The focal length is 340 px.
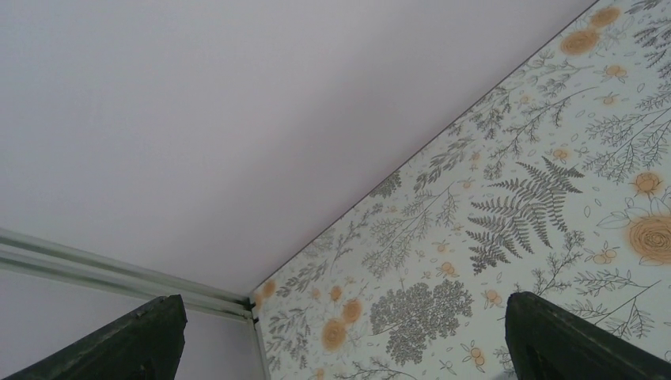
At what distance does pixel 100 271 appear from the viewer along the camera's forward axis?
44.2 centimetres

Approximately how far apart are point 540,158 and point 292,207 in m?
0.335

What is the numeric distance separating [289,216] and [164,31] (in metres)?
0.299

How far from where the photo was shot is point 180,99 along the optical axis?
13.87 inches

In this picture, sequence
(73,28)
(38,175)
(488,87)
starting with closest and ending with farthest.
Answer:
(73,28), (38,175), (488,87)

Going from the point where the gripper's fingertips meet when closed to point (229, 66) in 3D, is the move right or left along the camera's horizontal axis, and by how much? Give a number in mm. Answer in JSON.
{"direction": "left", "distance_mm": 111}

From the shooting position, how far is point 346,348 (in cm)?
43.8

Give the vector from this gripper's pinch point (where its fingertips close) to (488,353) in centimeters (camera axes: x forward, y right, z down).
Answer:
(24.6, 15.1, 13.1)

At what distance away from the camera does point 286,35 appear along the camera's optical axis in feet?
1.135

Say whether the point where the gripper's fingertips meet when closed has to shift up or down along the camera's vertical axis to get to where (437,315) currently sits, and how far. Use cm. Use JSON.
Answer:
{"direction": "down", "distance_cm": 10.9}

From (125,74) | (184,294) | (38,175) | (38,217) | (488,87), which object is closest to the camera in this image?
(125,74)

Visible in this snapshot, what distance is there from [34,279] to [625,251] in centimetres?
62.3

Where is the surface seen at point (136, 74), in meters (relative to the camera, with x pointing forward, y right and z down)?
(0.326, -0.193, -0.110)

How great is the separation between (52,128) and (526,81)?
0.552 m

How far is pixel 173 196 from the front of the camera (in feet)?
1.420

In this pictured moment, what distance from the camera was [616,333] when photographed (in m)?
0.292

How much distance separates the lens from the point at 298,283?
53.8 cm

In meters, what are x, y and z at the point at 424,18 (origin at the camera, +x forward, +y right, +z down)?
(0.385, 0.099, -0.193)

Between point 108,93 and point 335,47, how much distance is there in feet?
0.767

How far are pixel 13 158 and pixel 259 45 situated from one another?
273mm

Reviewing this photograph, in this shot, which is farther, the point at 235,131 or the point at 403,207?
the point at 403,207

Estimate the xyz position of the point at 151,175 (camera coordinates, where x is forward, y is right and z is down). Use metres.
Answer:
(0.400, -0.218, -0.016)

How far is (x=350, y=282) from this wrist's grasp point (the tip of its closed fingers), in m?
0.398

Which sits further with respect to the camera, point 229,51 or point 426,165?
point 426,165

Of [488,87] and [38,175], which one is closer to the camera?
[38,175]

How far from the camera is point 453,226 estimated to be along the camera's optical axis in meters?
0.425

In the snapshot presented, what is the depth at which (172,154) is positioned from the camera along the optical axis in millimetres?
391
